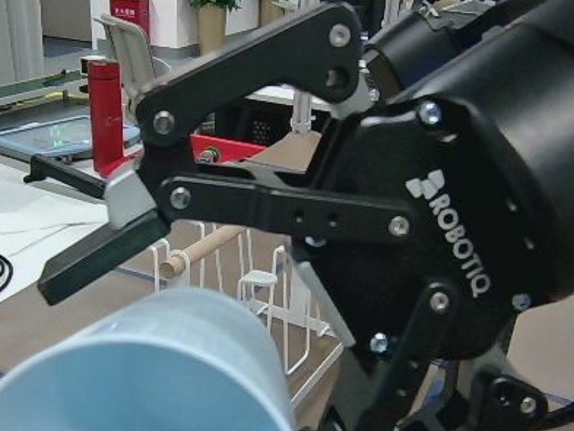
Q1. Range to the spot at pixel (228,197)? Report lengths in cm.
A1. 17.1

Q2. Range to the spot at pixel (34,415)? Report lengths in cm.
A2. 17.5

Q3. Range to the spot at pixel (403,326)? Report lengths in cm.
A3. 19.4

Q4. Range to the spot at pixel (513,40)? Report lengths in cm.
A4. 18.4

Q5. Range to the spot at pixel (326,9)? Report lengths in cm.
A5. 16.8

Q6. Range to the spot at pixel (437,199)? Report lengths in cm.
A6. 18.5

